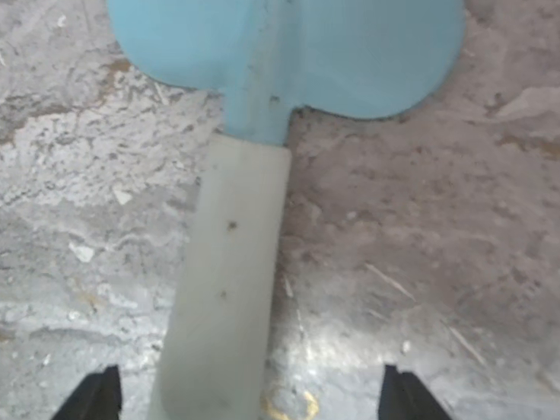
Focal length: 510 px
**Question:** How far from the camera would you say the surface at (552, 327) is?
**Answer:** 4.6 inches.

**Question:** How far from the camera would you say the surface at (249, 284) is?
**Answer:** 4.1 inches.

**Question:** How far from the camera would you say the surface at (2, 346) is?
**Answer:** 6.0 inches.

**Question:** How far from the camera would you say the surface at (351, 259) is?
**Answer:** 4.8 inches.

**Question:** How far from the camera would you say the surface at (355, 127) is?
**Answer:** 4.5 inches.

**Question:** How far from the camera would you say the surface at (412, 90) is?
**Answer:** 4.0 inches.

